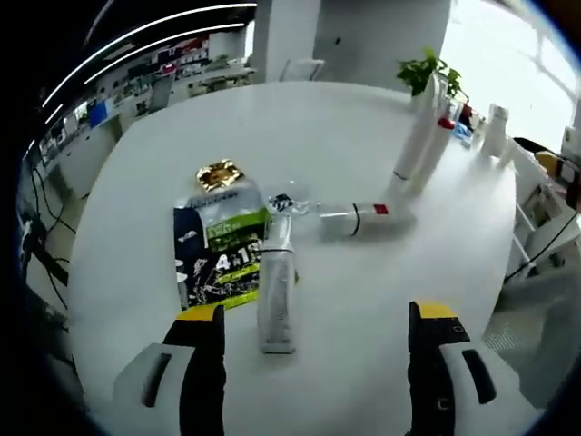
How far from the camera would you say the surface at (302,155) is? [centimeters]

30.9 centimeters

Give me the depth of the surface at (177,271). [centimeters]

15.8 centimeters

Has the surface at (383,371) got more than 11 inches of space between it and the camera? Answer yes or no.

no

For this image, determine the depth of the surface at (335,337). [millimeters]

140 millimeters

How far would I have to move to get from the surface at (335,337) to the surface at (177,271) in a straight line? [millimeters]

165 millimeters

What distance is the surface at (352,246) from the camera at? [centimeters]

20.1 centimeters

